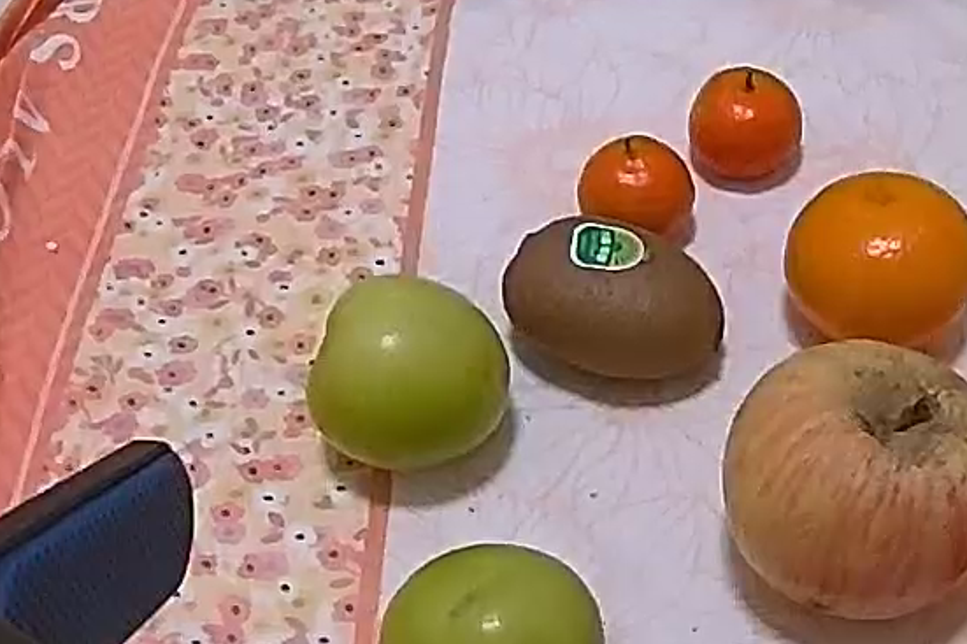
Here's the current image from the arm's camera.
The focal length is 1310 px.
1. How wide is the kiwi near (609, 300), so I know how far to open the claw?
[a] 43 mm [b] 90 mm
a
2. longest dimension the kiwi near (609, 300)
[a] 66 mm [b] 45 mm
a
